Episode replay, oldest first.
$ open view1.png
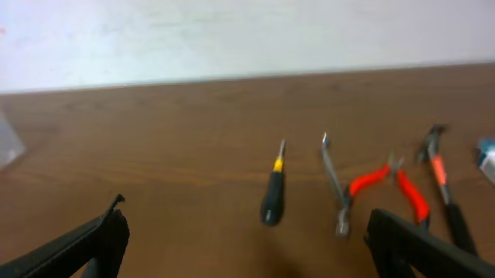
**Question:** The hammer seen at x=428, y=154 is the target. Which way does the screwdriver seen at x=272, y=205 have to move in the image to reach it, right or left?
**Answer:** right

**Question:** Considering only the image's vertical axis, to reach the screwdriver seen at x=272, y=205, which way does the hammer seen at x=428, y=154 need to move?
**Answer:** down

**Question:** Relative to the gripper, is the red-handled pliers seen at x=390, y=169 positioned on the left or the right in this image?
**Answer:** right

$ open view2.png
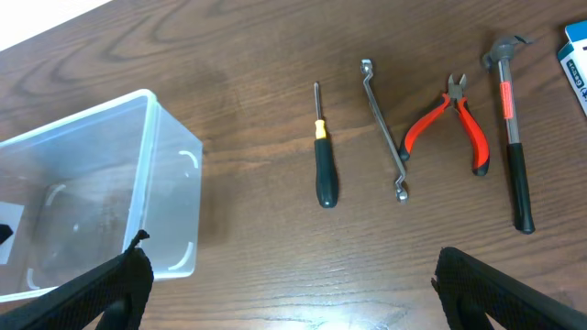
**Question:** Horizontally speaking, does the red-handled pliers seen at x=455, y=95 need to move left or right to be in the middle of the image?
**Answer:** left

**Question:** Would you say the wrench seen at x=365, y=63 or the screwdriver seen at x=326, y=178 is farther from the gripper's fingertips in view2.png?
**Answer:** wrench

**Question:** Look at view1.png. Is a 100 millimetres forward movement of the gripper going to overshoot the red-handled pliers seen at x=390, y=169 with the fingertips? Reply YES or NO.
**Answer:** NO

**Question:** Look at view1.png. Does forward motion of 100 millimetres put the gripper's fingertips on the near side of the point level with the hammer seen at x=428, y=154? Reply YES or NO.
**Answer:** YES

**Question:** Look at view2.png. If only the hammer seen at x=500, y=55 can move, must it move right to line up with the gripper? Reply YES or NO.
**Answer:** NO

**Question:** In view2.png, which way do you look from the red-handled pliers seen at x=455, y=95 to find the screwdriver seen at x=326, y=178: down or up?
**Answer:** down

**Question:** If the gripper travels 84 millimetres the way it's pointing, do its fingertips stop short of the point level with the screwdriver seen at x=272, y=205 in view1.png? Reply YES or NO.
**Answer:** YES

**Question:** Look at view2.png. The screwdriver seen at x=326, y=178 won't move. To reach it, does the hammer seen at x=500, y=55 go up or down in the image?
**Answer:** down

